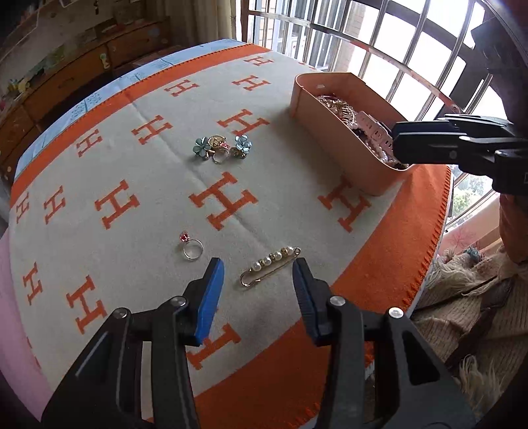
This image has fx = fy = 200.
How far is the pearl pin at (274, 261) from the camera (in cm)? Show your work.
Physical size ~ 5.4 cm
Opposite edges: (240, 283), (296, 247)
Size in the image = sqrt((296 - 240)**2 + (283 - 247)**2) = 67 px
Distance = focal length * physical size / size in the image = 200 * 5.4 / 67 = 16.1 cm
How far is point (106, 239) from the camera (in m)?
0.154
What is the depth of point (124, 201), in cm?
17.5
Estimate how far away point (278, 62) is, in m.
0.346
